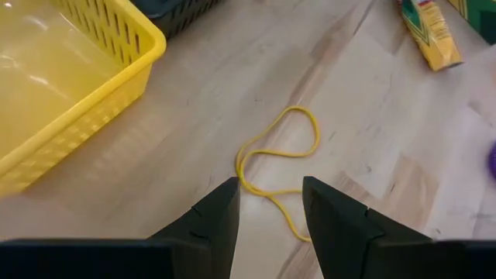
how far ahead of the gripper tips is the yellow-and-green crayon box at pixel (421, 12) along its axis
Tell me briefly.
Around 15.8 centimetres to go.
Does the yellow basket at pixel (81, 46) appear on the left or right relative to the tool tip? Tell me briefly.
My answer: left.
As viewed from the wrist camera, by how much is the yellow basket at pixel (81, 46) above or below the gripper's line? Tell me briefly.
5.9 centimetres up in the tool frame.
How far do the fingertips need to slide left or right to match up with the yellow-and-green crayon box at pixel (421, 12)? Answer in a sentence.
I'd say 14.6 centimetres right.
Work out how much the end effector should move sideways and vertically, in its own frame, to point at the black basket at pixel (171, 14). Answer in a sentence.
You'd move 5.7 centimetres left and 7.6 centimetres up.
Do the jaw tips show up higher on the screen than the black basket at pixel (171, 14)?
No.
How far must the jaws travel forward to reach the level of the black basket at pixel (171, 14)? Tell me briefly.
Around 7.0 centimetres to go.
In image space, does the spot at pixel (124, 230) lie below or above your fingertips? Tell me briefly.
The spot at pixel (124, 230) appears below the fingertips in the picture.
